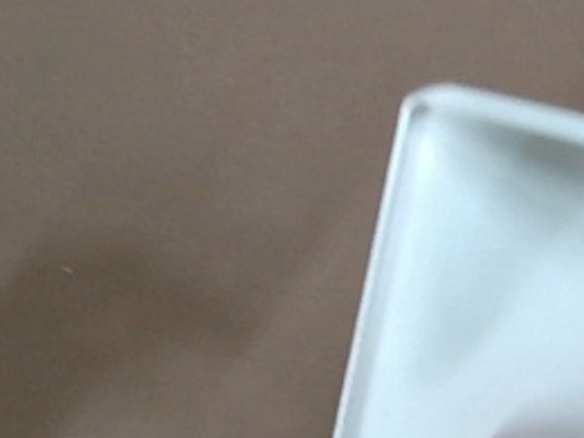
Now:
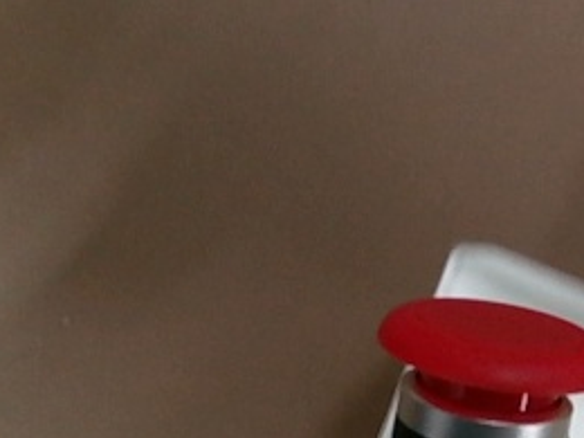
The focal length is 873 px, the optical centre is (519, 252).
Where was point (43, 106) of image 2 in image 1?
[6, 35]
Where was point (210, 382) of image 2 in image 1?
[233, 318]
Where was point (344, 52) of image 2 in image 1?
out of view
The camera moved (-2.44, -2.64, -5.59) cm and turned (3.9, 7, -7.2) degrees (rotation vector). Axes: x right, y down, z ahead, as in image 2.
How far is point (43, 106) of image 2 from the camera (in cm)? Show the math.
Match in image 1: (6, 35)
Lens distortion: too large to triangulate
Estimated depth ≈ 37.5 cm
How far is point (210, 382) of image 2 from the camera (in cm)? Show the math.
Match in image 1: (233, 318)
Lens distortion: small
With the camera's turn undone = (233, 318) rotated by (-3.9, -7, 7.2) degrees = (97, 337)
Shift in x = 97 - 210 = -113 px
Pixels from centre = 97 - 519 = -422 px
Depth = (focal length × move right - pixels from centre × move ahead) / shift = (873 × (-2.44) - (-422) × (-5.59)) / (-113) = (-2130.12 - 2358.98) / (-113) = -4489.1 / (-113) = 39.7 cm
